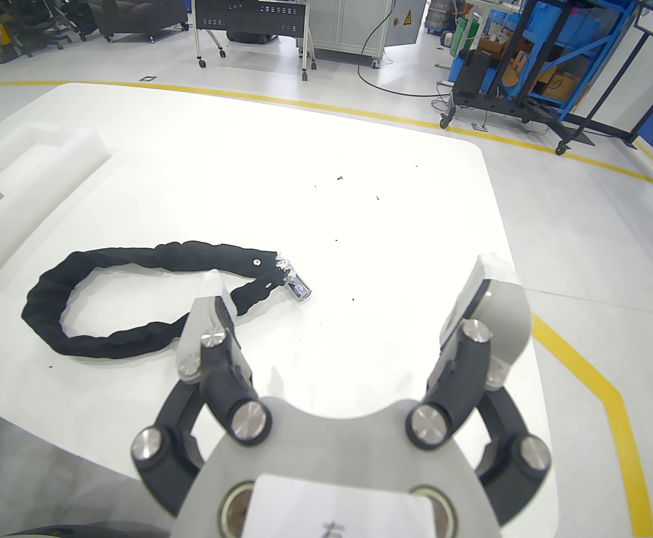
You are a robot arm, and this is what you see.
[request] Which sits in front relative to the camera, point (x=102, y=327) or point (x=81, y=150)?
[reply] point (x=102, y=327)
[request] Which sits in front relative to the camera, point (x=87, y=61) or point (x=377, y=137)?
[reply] point (x=377, y=137)
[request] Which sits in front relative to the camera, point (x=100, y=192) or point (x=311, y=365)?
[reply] point (x=311, y=365)
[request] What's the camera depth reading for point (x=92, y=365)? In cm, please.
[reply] 21.0 cm
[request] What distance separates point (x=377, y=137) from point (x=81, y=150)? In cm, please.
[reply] 48.4 cm
